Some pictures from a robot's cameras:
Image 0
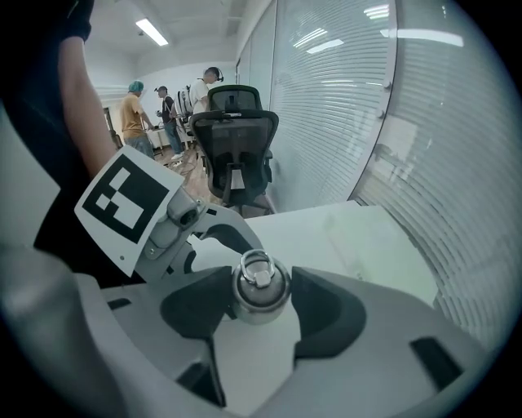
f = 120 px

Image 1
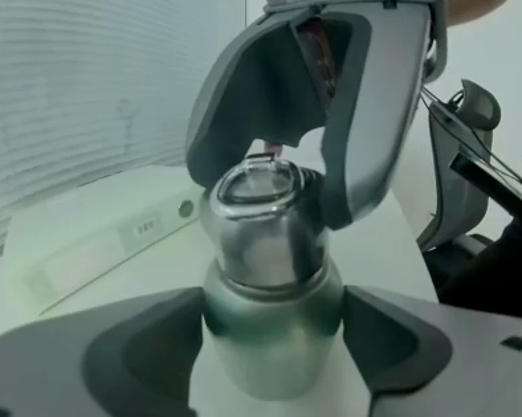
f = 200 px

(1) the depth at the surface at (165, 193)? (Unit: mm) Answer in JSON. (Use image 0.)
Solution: {"estimate_mm": 87}
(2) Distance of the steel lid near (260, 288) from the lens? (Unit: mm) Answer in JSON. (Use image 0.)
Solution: {"estimate_mm": 88}
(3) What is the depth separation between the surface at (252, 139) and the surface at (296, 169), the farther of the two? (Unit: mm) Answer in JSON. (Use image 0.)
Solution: {"estimate_mm": 156}
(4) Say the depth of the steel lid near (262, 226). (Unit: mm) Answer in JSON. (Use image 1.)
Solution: {"estimate_mm": 56}
